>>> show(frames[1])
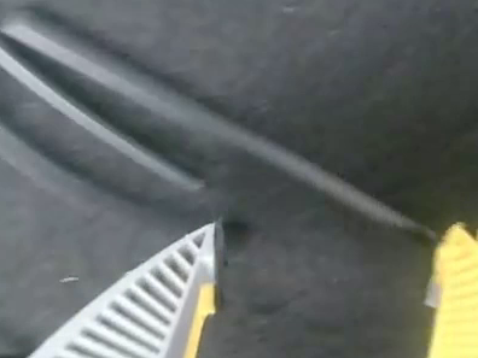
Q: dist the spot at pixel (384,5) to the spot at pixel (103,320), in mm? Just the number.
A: 80
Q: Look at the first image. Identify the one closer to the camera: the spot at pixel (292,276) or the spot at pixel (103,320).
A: spot at pixel (103,320)
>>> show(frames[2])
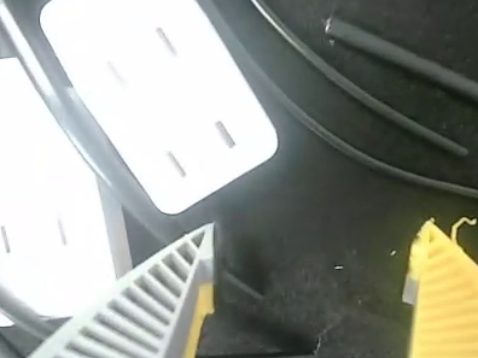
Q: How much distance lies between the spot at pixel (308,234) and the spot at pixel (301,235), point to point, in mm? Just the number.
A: 2
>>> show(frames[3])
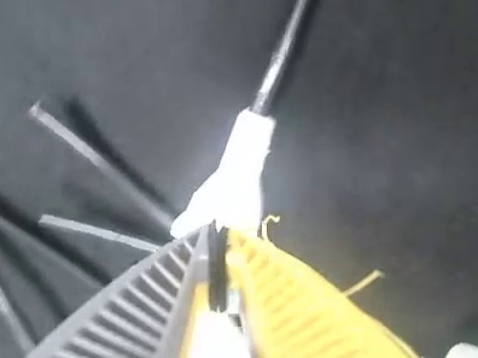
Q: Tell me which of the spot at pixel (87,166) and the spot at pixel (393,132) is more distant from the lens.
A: spot at pixel (87,166)
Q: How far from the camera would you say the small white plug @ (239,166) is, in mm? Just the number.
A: 152
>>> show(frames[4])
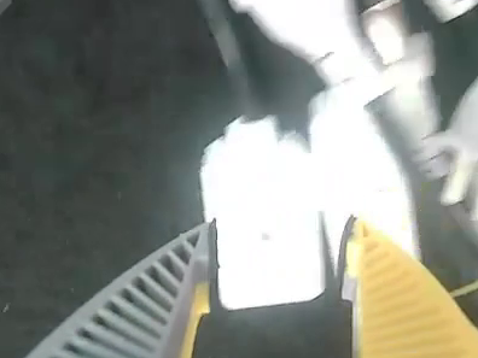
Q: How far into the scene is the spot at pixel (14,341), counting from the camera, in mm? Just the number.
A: 202
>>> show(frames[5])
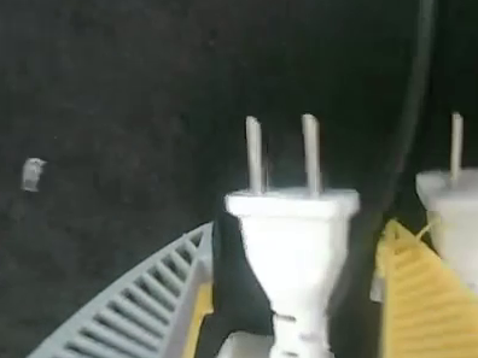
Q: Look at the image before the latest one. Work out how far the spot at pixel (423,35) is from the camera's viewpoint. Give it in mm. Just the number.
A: 140
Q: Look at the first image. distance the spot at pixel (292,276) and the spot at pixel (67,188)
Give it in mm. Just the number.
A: 58
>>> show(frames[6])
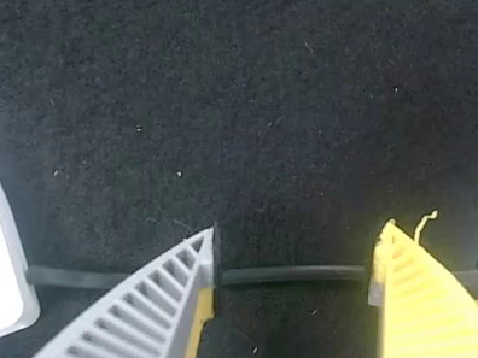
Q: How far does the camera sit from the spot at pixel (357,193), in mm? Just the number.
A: 179
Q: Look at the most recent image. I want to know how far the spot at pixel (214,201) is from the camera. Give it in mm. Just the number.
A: 174
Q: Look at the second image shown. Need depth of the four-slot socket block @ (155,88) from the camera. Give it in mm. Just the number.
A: 120
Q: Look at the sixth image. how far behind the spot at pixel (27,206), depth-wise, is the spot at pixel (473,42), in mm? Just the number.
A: 32
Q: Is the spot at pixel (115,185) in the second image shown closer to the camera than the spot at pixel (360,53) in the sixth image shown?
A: Yes
